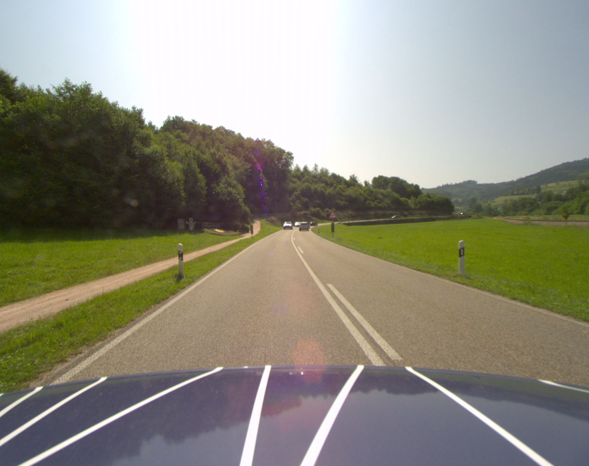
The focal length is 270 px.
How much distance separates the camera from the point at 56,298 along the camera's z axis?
646 cm

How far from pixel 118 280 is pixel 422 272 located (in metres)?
10.3

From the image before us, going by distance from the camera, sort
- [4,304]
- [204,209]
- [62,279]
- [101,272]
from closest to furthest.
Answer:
[4,304], [62,279], [101,272], [204,209]

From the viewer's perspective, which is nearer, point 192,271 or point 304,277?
point 304,277

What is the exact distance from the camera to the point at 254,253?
15.9 metres

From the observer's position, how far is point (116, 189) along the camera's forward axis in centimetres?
2660

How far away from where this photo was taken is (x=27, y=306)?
573cm

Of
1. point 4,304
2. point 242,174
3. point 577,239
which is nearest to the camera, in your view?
point 4,304

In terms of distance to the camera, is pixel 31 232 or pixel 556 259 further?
pixel 31 232

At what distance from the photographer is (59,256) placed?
40.3 ft

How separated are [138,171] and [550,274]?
32926 mm

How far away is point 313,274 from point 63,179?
90.1 ft

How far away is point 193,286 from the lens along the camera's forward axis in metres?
7.58

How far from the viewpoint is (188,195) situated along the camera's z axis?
37.3 metres

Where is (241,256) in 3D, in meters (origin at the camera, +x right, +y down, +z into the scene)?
(-3.06, 1.27, 14.91)

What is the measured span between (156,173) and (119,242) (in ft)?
44.0

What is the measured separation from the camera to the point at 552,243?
20440 mm

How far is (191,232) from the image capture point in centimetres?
3510

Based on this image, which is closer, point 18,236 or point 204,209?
point 18,236

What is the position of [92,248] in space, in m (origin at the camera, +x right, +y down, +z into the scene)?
(-12.77, 0.98, 15.97)

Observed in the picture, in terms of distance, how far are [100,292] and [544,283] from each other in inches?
532

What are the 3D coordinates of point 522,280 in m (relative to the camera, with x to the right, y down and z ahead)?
(7.46, 1.57, 9.98)

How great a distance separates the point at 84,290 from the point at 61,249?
390 inches
